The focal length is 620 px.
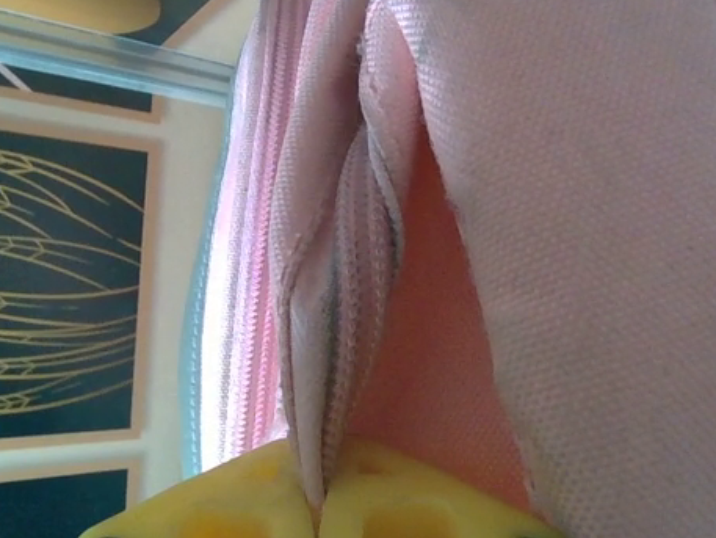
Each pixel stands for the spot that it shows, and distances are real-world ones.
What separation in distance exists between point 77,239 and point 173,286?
117mm

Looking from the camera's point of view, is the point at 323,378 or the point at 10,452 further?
the point at 10,452

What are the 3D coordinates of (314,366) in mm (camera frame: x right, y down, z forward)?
(-5, 11, 74)

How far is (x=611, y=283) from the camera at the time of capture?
0.212 feet

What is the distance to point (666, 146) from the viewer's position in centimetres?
6.7

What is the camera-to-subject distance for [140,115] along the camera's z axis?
0.667m

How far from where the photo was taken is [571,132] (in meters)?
0.068

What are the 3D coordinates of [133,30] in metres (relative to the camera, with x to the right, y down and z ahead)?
(-0.228, -0.243, 0.602)

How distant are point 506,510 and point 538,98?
45 millimetres

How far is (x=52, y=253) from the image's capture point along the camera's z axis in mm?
615

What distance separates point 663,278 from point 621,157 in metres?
0.013

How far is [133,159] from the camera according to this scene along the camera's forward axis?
0.664 m

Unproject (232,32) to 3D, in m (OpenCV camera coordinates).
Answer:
(-0.126, -0.238, 0.604)

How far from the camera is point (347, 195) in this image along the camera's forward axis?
7.8 centimetres

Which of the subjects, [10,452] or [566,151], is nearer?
[566,151]

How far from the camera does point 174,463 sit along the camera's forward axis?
0.691 metres

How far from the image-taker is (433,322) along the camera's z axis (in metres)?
0.086

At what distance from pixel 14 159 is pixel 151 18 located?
7.83 inches

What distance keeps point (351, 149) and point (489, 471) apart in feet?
0.148

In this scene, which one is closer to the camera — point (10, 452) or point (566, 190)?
point (566, 190)
